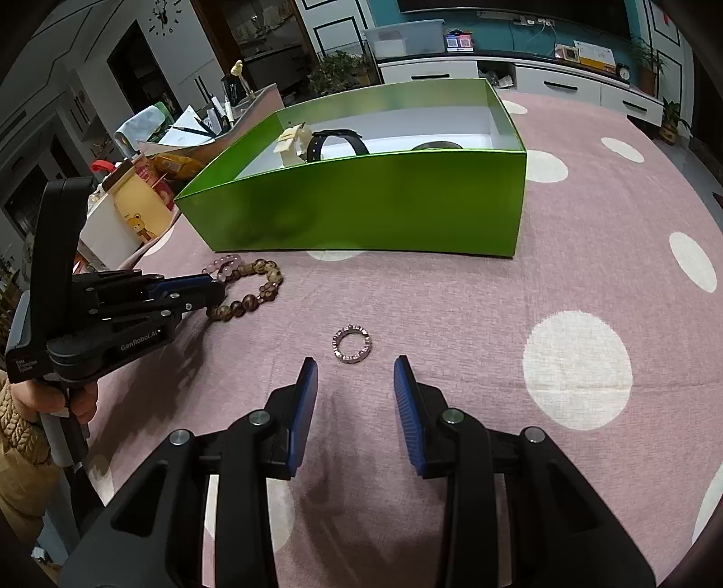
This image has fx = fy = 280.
* **distance from the surface at (204, 244) to the surface at (438, 219) (cm):** 25.8
* **range to the surface at (381, 130) (cm):** 30.0
* **the surface at (561, 351) z-depth (cm):** 11.6
* **camera-to-surface at (518, 367) distance (cm):** 12.0
* **the surface at (170, 316) camera distance (cm):** 13.7
